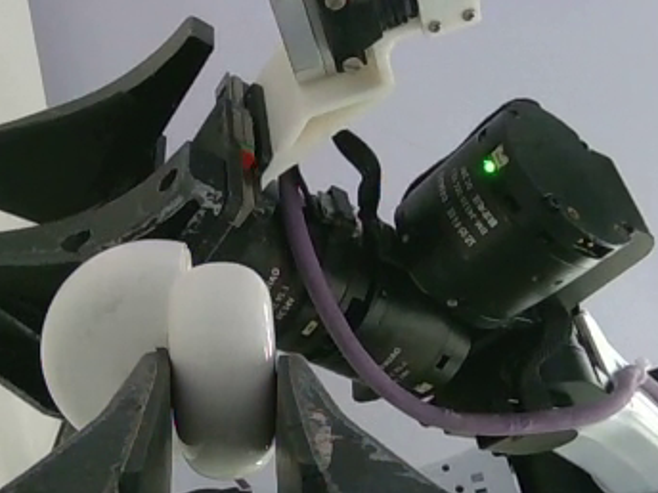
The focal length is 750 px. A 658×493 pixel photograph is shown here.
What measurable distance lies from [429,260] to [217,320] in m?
0.129

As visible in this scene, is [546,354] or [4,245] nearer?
[4,245]

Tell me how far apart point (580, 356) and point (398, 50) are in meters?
0.530

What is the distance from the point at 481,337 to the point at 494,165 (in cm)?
7.6

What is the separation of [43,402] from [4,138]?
9.9 cm

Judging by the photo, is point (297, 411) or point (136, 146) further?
point (136, 146)

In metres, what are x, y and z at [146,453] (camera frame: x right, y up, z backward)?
(-0.023, -0.027, -0.092)

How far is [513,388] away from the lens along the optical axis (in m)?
0.292

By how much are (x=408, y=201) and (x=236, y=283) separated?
13.2cm

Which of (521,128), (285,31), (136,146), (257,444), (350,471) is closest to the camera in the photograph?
(350,471)

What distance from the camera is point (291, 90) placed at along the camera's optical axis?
0.712 feet

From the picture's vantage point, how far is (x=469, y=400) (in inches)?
11.55

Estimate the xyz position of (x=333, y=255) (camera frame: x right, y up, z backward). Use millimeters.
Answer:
(1, -3, -254)

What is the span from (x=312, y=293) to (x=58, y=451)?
0.154m

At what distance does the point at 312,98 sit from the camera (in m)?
0.210

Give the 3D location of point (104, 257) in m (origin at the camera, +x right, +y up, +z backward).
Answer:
(-0.048, -0.002, -0.154)

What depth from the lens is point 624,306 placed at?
90.7 cm

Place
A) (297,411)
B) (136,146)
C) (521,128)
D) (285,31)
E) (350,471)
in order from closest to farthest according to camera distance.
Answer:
(350,471) < (297,411) < (285,31) < (521,128) < (136,146)

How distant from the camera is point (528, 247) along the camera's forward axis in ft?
0.762

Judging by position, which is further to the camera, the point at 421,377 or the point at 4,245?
the point at 421,377

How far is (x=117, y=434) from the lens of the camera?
0.312 feet

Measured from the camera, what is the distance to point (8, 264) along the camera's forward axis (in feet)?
0.675

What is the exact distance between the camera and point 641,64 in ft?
2.690
